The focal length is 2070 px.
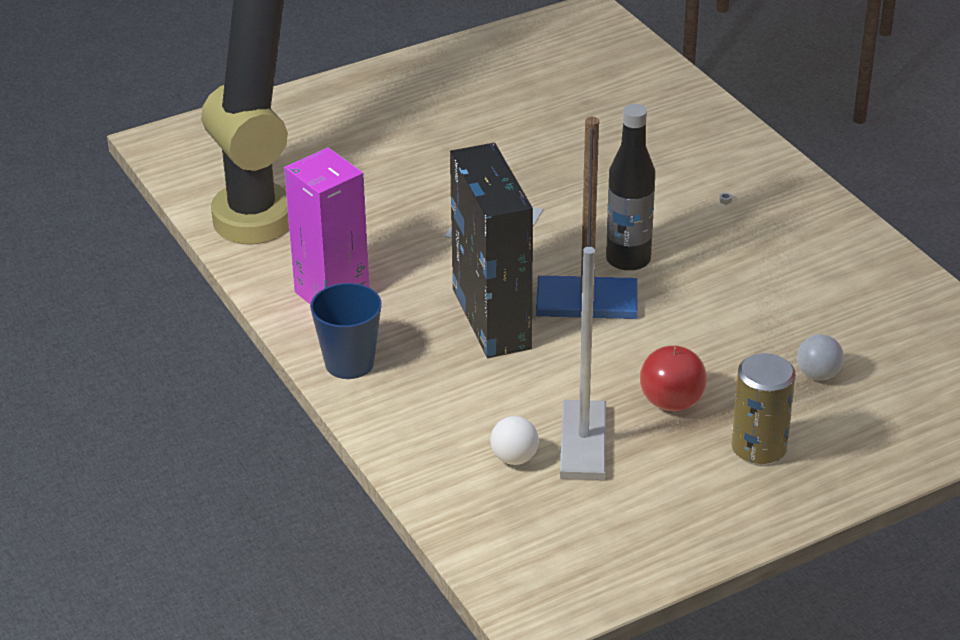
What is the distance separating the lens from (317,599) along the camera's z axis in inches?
132.49

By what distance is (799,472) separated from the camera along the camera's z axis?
2.418 meters

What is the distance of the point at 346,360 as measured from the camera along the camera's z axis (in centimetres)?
253.2

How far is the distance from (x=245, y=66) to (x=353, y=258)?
28.3 cm

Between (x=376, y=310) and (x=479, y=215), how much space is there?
7.17 inches

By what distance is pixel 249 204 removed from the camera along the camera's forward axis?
276.2 centimetres

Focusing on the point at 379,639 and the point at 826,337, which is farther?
the point at 379,639

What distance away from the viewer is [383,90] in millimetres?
3077

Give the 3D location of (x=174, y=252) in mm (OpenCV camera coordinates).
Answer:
(-607, -134, 4108)

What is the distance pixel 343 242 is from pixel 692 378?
0.476 metres

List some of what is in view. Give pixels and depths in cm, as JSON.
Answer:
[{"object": "cup", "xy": [347, 328], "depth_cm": 249.1}, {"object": "bottle", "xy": [631, 196], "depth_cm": 265.1}]

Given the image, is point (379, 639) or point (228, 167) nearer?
point (228, 167)

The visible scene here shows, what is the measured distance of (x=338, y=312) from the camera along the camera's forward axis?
2.572 metres

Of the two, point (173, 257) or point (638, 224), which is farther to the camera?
point (173, 257)

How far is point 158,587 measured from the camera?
3.389m

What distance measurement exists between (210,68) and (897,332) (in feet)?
7.863

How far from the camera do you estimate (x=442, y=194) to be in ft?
9.402

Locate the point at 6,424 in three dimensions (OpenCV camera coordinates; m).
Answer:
(-0.849, 0.187, 3.709)
